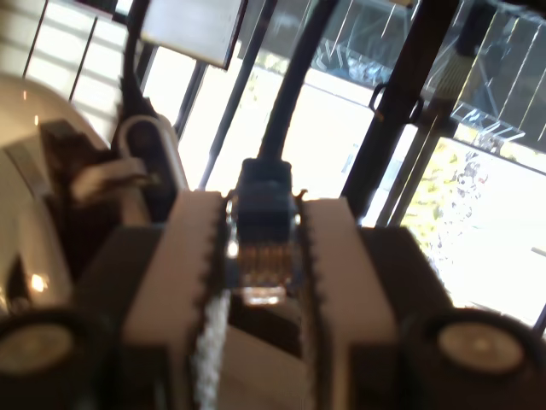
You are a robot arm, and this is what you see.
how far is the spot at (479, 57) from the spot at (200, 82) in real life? 145 cm
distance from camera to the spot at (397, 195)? 290 cm
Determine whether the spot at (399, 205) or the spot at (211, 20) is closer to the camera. the spot at (211, 20)
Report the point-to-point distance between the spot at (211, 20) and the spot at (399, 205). 147 cm
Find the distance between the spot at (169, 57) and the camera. 264 cm
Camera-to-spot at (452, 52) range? 262 cm
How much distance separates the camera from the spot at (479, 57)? 270 cm
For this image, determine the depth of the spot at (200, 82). 271 cm
